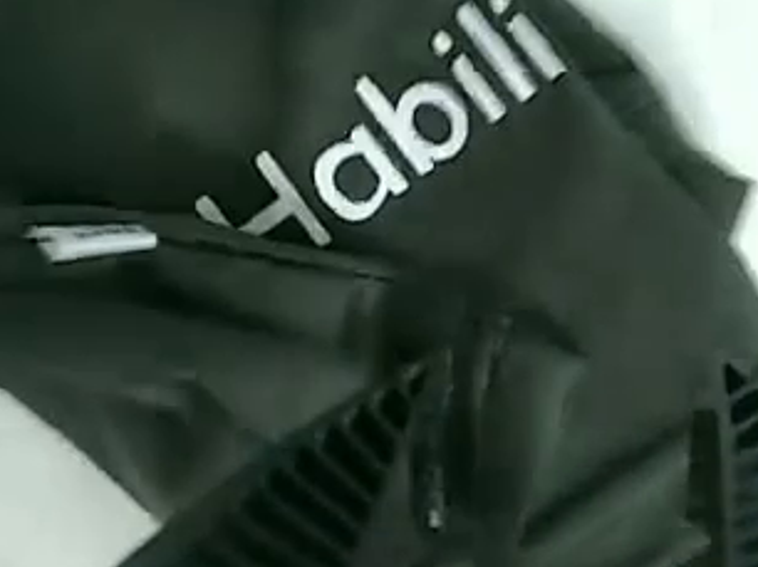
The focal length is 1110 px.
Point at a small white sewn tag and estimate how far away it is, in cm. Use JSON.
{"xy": [92, 243], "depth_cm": 18.5}
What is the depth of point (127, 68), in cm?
18.7
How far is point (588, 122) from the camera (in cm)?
19.6
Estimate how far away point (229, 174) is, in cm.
19.0
